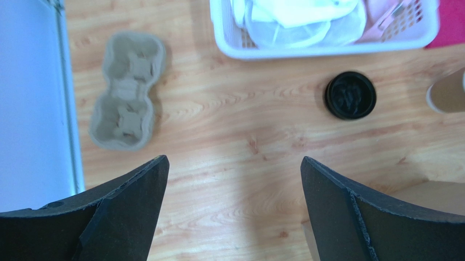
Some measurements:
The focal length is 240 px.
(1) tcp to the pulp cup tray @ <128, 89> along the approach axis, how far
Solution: Something like 237 mm.
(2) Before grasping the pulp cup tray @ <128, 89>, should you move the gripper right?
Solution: nope
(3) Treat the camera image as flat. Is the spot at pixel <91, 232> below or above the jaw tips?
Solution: In the camera image, the spot at pixel <91, 232> is below the jaw tips.
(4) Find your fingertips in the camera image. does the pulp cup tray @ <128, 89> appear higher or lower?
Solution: The pulp cup tray @ <128, 89> is higher in the camera image.
